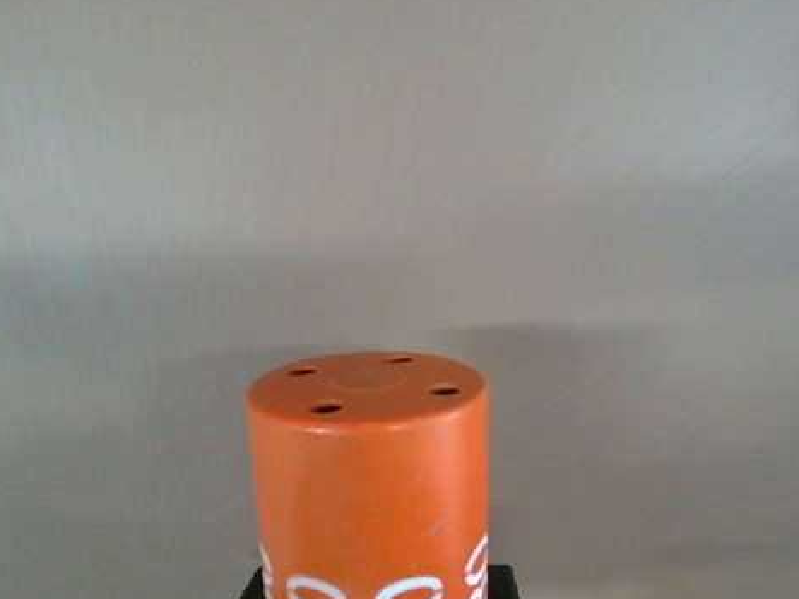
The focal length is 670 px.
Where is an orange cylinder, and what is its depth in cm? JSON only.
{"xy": [370, 442], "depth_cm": 10.8}
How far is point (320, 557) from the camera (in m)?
0.115
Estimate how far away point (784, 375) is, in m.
0.191
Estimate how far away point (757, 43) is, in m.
0.172
